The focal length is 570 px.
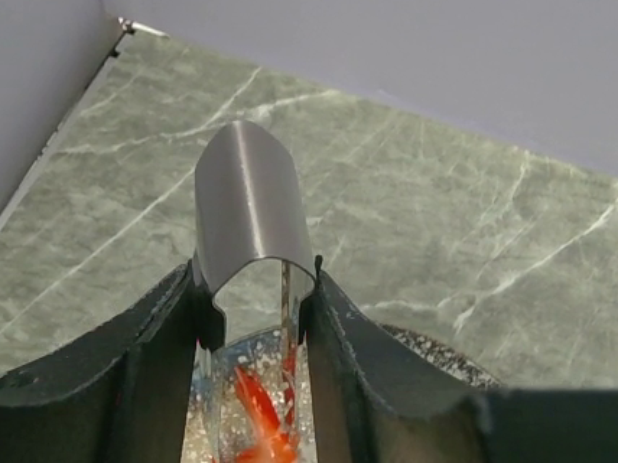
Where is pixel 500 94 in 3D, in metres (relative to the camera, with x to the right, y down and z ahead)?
(0.142, -0.102, 0.425)

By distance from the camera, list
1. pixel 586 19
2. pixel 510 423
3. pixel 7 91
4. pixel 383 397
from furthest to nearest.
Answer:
pixel 7 91
pixel 586 19
pixel 383 397
pixel 510 423

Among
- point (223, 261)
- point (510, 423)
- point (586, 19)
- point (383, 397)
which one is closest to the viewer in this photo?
point (510, 423)

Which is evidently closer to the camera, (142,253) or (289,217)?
(289,217)

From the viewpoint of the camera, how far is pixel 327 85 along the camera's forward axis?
0.463m

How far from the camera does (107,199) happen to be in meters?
0.403

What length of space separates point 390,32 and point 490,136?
11.6 centimetres

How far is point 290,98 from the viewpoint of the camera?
455 millimetres

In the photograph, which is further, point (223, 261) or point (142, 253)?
point (142, 253)

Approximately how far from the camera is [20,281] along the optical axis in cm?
37.1

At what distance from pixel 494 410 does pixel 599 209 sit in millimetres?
447

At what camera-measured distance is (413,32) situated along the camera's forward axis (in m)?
0.405

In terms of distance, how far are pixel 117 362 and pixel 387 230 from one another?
33.8 cm

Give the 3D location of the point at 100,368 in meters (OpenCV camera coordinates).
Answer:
(-0.030, 0.020, 0.080)

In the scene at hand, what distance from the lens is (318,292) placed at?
0.410 feet

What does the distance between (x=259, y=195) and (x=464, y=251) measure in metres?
0.303

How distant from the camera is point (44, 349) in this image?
0.353 metres

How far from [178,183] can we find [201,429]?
0.575ft

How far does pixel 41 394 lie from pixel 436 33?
1.276ft

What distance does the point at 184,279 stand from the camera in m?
0.131

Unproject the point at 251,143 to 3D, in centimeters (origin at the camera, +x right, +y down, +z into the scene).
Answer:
(-1.4, -2.2, 13.8)

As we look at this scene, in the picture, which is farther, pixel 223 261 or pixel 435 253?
pixel 435 253

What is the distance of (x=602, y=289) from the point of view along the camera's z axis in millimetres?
403
